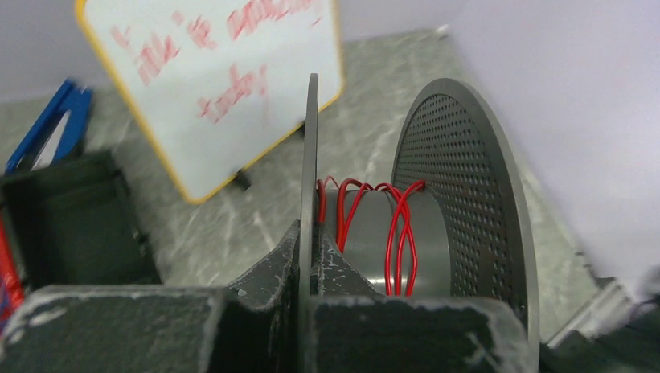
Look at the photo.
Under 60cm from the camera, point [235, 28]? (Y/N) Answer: Y
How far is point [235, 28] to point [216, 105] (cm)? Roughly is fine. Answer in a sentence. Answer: The real-world distance between point [235, 28] and point [216, 105] is approximately 10cm.
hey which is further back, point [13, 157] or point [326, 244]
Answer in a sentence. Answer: Between point [13, 157] and point [326, 244], the more distant from the lens is point [13, 157].
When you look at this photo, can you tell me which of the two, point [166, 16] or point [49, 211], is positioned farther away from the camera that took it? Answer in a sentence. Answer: Between point [166, 16] and point [49, 211], the object deeper in the scene is point [49, 211].
